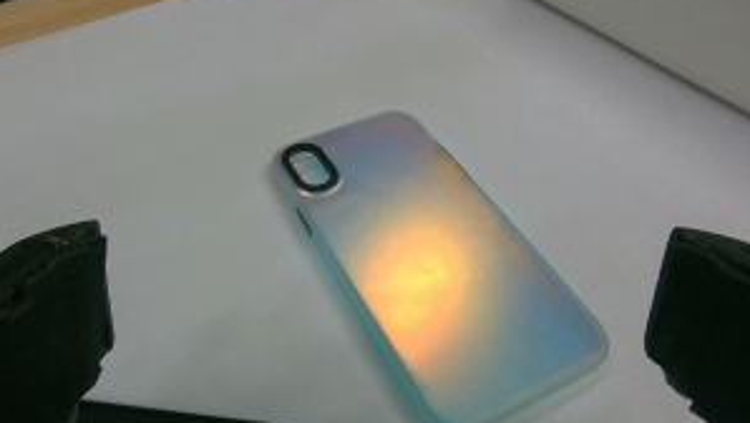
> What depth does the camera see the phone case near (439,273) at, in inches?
around 8.1 inches
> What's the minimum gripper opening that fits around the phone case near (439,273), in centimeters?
around 7.8 centimeters
